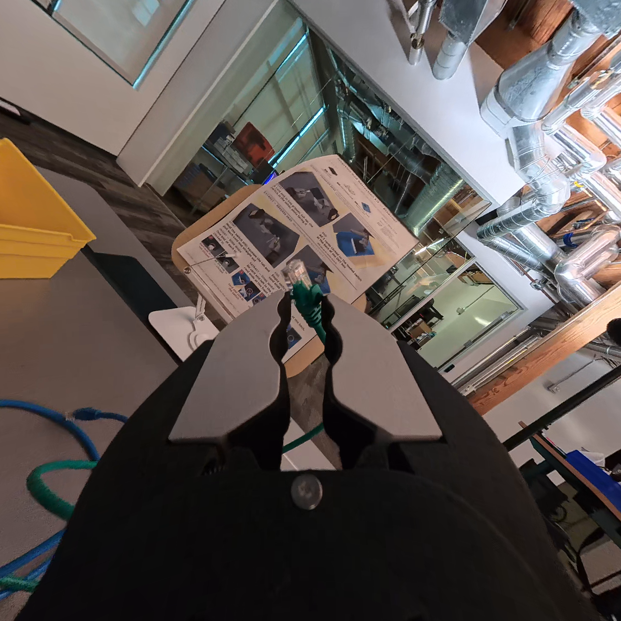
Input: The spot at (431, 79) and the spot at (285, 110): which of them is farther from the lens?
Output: spot at (285, 110)
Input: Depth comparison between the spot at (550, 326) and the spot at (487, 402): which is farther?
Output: spot at (550, 326)
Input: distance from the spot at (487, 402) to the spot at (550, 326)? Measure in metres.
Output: 1.96
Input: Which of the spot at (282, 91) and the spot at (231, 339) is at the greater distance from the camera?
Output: spot at (282, 91)
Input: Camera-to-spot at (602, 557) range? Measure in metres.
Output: 2.89
